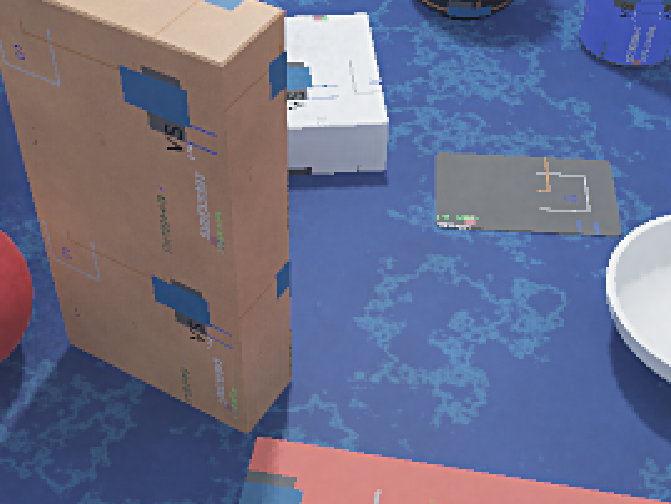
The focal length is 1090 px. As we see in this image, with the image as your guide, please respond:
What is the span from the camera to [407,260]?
19.42 inches

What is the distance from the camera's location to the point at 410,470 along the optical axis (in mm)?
381

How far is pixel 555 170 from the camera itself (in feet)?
1.765

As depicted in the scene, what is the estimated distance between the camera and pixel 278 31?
0.322m

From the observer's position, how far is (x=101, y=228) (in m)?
0.385
